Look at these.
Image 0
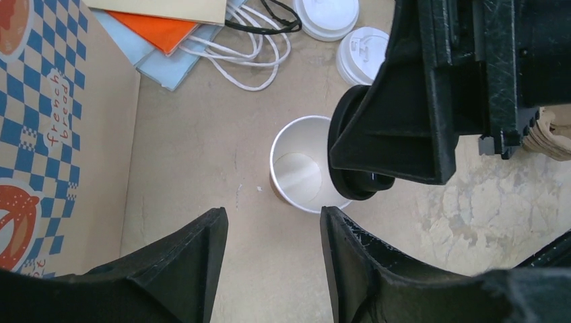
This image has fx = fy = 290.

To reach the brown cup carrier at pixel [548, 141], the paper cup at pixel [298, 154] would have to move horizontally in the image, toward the right.
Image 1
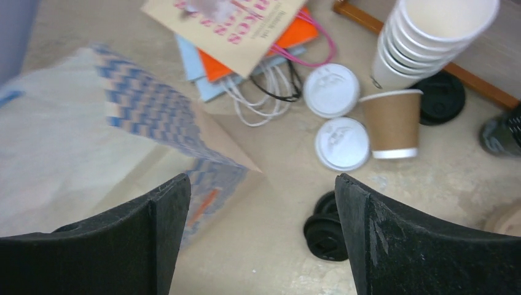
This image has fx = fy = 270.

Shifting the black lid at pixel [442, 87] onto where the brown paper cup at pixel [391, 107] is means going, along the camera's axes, 10cm to the left, 4cm down and 4cm back.
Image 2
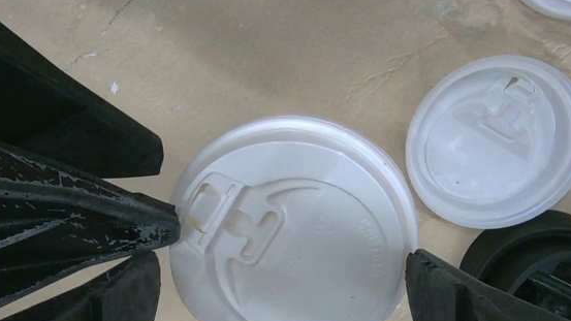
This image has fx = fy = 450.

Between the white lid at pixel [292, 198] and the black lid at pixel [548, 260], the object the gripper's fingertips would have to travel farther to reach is the black lid.
